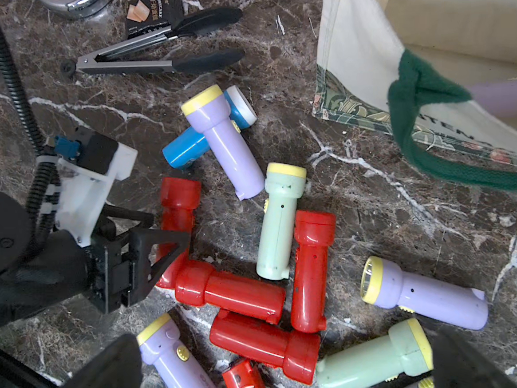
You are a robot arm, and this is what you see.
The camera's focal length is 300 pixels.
Suppose a calibration error shifted a marker from the lilac flashlight @ x=164, y=353 to the red flashlight @ x=277, y=348. In which direction is the shift, right or left? right
If this photo were mirrored by mistake, on which side of the lilac flashlight @ x=164, y=353 would the red flashlight @ x=277, y=348 appear, left or right? left
